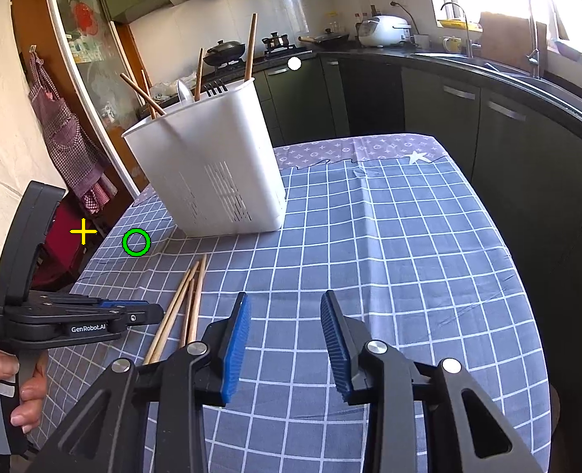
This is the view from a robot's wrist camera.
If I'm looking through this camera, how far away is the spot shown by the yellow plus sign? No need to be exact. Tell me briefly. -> Somewhere near 112 cm.
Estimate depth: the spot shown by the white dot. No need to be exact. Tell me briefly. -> 141 cm or so.
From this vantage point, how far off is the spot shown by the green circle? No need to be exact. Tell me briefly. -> Maybe 34 cm.
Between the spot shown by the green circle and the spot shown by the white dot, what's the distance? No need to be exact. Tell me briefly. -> 160 cm or so.
